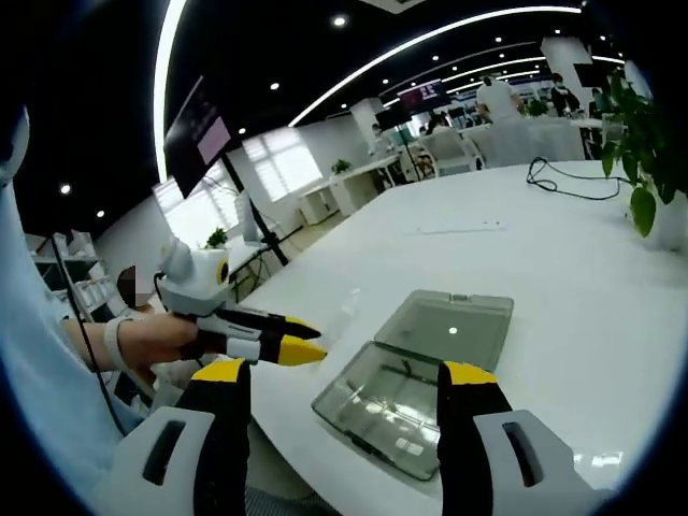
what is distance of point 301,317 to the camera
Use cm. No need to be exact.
Around 49 cm.
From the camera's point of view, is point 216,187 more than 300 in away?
No.
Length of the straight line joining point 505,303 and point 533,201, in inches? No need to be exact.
Estimated: 17 in.
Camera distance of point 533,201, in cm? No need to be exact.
Around 44 cm.
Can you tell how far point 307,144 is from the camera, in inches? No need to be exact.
Close to 201 in.
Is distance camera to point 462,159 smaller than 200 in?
Yes.
